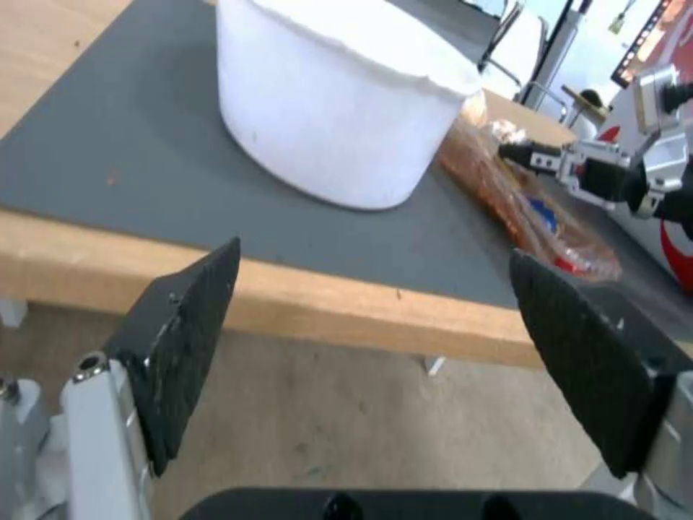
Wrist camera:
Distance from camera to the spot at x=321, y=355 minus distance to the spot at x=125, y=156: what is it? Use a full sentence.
Subtracting the depth of the spot at x=125, y=156 from that of the spot at x=321, y=355 gives 0.955 m.
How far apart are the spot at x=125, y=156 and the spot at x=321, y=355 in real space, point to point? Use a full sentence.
The distance of the spot at x=125, y=156 from the spot at x=321, y=355 is about 0.997 m.
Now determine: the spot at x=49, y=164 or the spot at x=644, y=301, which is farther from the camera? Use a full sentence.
Of the spot at x=49, y=164 and the spot at x=644, y=301, the more remote from the camera is the spot at x=644, y=301.
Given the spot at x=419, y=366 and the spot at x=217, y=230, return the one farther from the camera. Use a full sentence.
Between the spot at x=419, y=366 and the spot at x=217, y=230, the greater distance from the camera belongs to the spot at x=419, y=366.
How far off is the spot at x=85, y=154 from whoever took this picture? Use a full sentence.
From the look of it, the spot at x=85, y=154 is 0.203 m from the camera.
